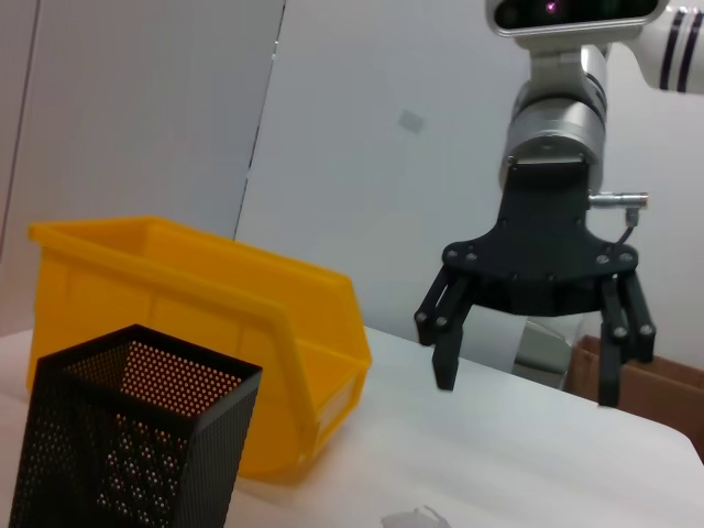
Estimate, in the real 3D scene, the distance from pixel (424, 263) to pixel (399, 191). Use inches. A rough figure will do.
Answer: 4 in
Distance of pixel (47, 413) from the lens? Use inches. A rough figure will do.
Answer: 11 in
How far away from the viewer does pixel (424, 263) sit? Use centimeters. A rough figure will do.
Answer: 87 cm
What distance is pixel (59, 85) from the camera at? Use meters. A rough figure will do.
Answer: 0.54 m
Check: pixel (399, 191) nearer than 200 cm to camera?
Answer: yes
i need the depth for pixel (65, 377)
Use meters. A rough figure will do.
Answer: 0.27 m
